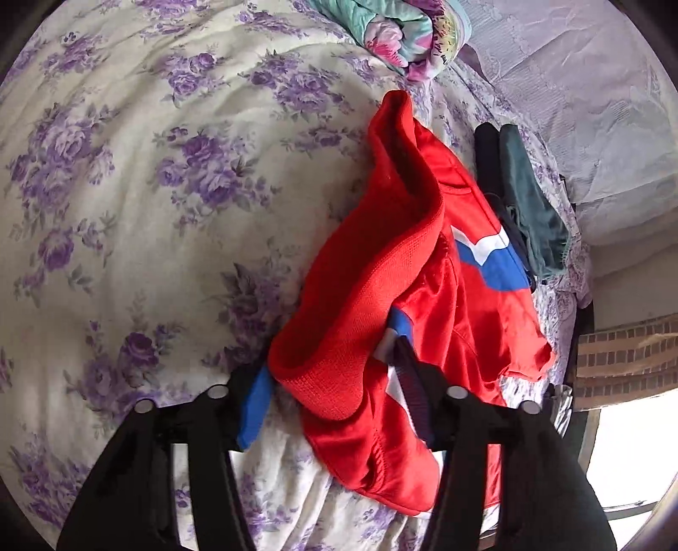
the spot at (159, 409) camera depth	64 mm.
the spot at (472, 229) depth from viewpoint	254 mm.
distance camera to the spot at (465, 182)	225 mm.
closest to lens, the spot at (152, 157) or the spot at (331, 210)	The spot at (152, 157).
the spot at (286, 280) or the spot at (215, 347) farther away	The spot at (286, 280).
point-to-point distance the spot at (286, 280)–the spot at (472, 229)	226 mm.
